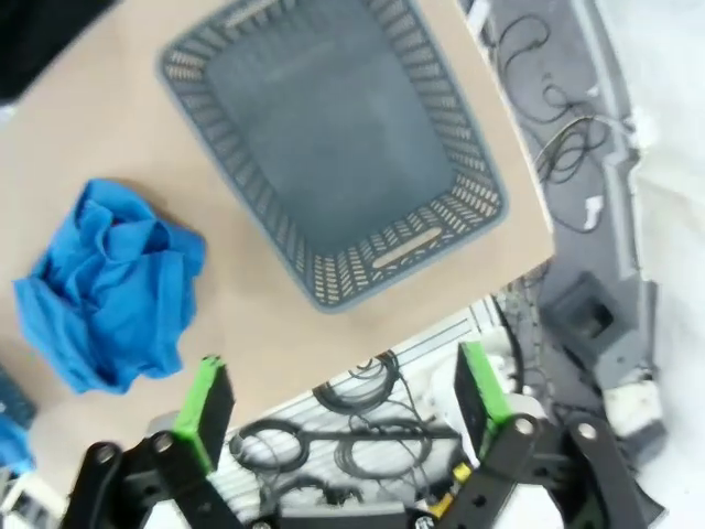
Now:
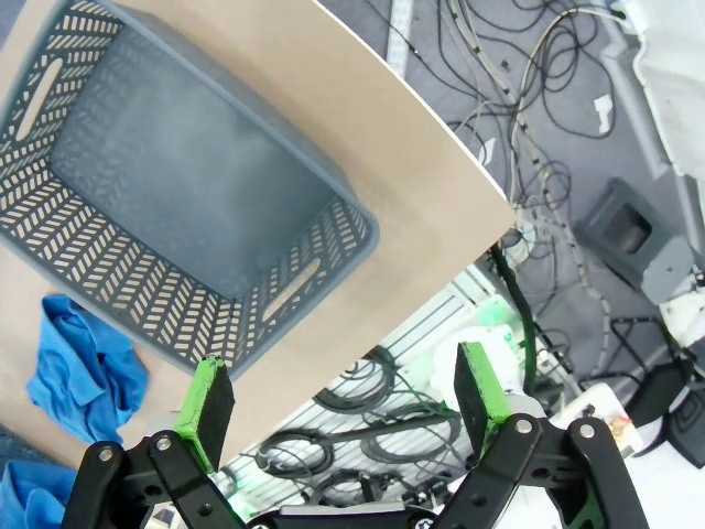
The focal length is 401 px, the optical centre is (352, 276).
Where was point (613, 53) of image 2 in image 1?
[613, 161]
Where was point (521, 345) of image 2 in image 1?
[510, 376]
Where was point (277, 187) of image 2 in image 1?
[402, 169]
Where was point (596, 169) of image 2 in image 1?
[573, 259]
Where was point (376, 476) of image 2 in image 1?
[337, 488]
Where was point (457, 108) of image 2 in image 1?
hidden
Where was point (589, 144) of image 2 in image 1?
[573, 236]
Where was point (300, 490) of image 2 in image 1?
[259, 489]
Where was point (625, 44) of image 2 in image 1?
[626, 155]
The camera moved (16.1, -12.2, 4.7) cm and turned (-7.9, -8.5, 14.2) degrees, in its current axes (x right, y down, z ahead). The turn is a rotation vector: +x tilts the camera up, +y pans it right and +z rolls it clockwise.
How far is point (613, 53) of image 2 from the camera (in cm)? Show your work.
Match in image 1: (613, 161)
Lens distortion: too large to triangulate
Depth ≈ 112.0 cm
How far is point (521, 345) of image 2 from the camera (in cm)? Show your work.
Match in image 1: (510, 376)
Lens distortion: too large to triangulate
Depth ≈ 70.4 cm
